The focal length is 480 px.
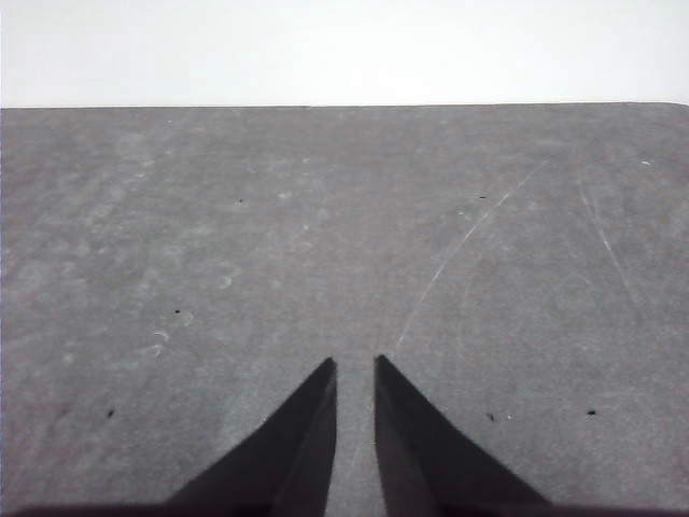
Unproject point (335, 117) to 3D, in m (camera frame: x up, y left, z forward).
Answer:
(0.182, 0.023, 0.636)

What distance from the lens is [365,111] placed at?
658 millimetres

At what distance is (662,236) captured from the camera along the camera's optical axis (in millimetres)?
400

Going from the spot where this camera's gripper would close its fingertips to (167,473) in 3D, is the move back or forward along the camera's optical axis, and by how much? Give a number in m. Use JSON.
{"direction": "forward", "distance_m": 0.102}

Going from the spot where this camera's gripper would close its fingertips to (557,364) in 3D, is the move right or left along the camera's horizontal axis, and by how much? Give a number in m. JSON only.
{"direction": "right", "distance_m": 0.118}

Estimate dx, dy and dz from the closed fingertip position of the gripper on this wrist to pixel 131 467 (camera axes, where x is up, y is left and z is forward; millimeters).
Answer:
(-69, 104, 104)

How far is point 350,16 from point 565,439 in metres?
0.54

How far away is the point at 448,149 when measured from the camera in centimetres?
55.0

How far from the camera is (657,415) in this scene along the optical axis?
25.5cm

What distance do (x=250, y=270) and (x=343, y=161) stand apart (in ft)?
0.69

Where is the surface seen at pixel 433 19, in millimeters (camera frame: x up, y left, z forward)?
(297, -100, 610)

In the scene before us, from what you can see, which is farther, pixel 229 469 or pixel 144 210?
pixel 144 210

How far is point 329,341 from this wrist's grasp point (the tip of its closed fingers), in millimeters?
176

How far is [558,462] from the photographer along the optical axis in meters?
0.23

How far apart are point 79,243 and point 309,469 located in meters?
0.37

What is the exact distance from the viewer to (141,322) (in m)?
0.31

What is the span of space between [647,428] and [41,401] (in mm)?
316

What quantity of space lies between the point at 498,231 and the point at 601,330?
0.405ft

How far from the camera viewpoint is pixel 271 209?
1.419 feet

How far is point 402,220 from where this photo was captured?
41.9 centimetres

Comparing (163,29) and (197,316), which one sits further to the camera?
(163,29)

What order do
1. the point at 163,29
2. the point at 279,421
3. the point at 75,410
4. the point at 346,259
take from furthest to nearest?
the point at 163,29 > the point at 346,259 > the point at 75,410 > the point at 279,421

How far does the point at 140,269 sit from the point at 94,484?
170 millimetres

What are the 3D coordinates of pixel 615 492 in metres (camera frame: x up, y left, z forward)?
(-0.106, -0.118, 0.219)

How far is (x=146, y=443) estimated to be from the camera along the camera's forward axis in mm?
239

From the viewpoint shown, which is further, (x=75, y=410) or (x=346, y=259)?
(x=346, y=259)

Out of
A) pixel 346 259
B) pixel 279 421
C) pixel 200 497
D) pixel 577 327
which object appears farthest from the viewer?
pixel 346 259
